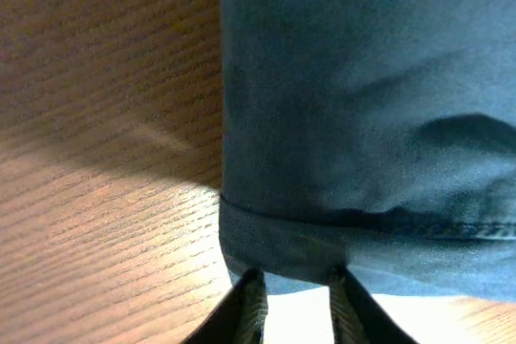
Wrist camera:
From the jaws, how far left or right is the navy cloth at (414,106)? 4 cm right
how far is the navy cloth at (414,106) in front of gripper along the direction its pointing 4 cm
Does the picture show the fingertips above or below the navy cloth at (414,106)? below
